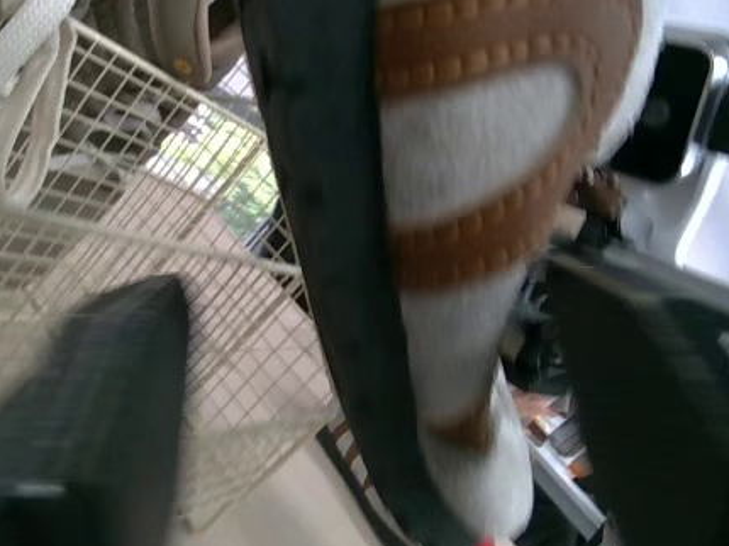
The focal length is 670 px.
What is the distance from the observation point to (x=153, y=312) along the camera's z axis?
8.1 centimetres

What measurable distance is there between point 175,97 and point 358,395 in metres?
0.212

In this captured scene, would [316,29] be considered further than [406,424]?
No

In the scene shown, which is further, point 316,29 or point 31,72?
point 31,72

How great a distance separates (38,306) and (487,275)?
0.368 m

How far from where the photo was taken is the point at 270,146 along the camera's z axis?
3.11 inches

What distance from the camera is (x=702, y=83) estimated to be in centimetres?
17.9

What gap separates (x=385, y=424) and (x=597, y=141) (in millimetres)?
49

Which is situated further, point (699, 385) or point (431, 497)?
point (431, 497)

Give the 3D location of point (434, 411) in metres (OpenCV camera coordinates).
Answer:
(0.010, 0.019, 0.098)

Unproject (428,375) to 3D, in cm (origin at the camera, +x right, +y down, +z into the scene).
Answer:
(0.9, 1.4, 9.3)

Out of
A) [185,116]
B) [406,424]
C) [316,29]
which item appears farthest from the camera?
[185,116]

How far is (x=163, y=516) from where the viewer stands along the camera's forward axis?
0.074m

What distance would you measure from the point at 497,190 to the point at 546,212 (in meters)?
0.010

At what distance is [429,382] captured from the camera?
94 mm

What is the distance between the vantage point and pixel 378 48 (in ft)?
0.232

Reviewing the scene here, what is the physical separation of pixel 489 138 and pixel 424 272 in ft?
0.056

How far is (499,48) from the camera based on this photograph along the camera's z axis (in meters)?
0.071

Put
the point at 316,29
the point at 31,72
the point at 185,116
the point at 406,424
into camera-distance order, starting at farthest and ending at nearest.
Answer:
the point at 185,116 → the point at 31,72 → the point at 406,424 → the point at 316,29

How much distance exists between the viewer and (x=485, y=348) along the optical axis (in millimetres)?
93

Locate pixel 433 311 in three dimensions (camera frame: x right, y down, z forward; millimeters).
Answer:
(8, 4, 85)

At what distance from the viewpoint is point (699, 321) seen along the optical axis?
8.0 centimetres

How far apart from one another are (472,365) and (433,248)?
0.021m
